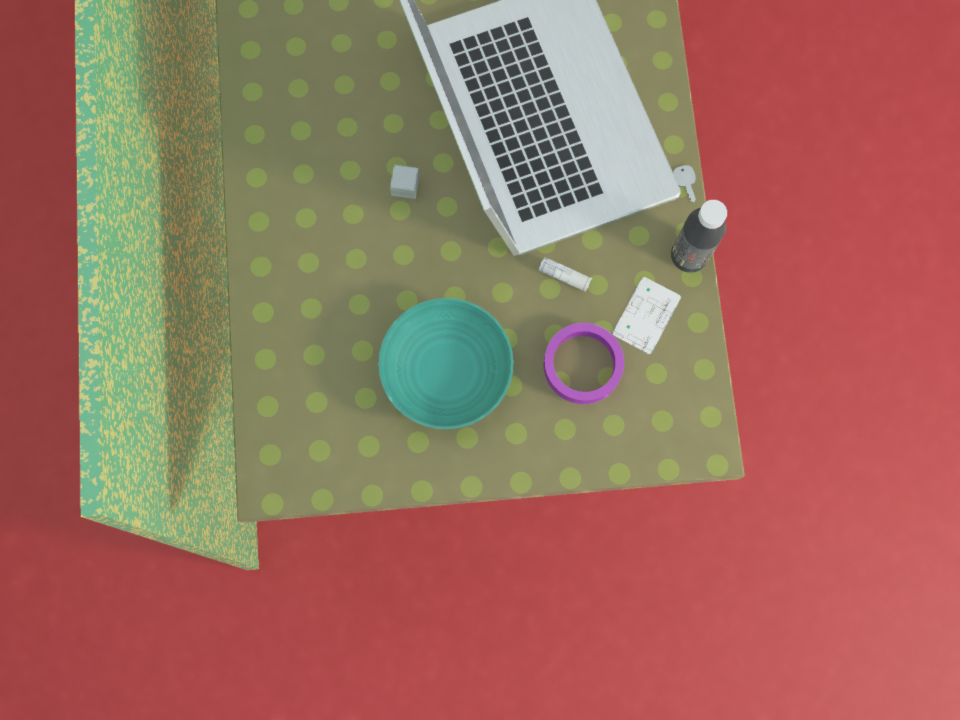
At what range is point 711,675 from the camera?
2.028 metres

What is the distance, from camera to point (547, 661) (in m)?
2.031

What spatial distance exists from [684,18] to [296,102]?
105.7cm

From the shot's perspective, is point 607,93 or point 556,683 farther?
point 556,683

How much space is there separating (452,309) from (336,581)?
2.576 feet

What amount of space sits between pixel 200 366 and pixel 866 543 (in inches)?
46.71

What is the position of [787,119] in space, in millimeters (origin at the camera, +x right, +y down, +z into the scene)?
(588, -460, 2267)

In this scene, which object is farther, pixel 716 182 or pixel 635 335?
pixel 716 182

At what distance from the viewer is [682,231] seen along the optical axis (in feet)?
4.642

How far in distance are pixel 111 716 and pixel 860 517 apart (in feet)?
4.390

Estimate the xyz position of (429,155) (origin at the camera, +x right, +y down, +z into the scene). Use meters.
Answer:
(-0.065, -0.263, 1.525)

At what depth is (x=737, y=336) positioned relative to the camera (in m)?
2.167

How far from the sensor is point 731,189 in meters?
2.233

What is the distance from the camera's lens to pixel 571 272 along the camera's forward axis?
1471 mm

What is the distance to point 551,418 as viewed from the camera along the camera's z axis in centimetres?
144.7

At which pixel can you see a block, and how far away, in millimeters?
(404, 181), 1483 millimeters

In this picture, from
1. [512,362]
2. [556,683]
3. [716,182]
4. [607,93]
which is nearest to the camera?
[512,362]

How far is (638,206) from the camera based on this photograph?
1498 mm
